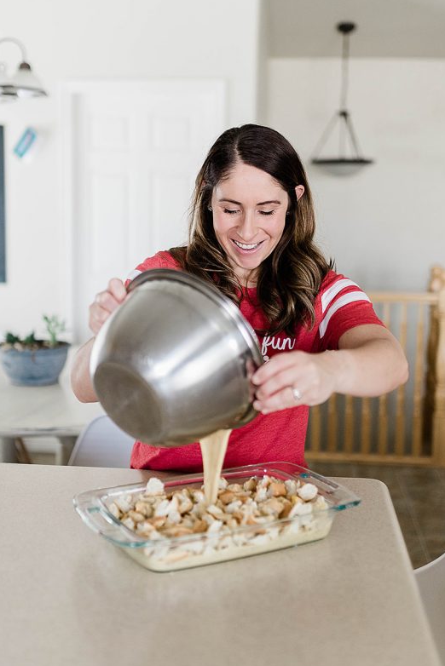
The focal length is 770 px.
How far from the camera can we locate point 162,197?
3926 mm

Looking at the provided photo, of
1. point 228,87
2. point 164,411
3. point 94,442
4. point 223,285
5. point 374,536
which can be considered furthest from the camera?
point 228,87

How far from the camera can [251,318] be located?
4.75ft

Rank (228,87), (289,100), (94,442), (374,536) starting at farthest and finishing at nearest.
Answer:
(289,100) → (228,87) → (94,442) → (374,536)

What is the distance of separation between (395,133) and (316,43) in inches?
32.9

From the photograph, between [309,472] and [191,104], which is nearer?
[309,472]

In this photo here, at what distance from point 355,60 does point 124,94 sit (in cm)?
204

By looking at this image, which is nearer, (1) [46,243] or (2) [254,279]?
(2) [254,279]

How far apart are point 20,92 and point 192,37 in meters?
1.18

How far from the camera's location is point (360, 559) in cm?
100

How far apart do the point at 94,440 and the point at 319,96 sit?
12.8 feet

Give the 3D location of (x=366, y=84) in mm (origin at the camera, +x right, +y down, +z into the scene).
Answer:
(989, -1701, 5208)

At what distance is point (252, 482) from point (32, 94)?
2215 millimetres

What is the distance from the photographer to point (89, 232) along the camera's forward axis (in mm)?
4007

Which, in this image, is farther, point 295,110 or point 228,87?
point 295,110

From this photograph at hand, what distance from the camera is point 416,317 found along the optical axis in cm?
551

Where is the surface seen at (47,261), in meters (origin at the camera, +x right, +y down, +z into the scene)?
(-0.93, -0.38, 4.05)

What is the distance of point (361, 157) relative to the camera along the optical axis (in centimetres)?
525

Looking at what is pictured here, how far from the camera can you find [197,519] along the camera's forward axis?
1009 mm

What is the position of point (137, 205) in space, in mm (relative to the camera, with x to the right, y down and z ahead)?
(-438, -659, 3949)

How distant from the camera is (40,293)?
13.4 ft

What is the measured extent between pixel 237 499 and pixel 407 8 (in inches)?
160

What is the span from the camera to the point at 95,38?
3758 mm
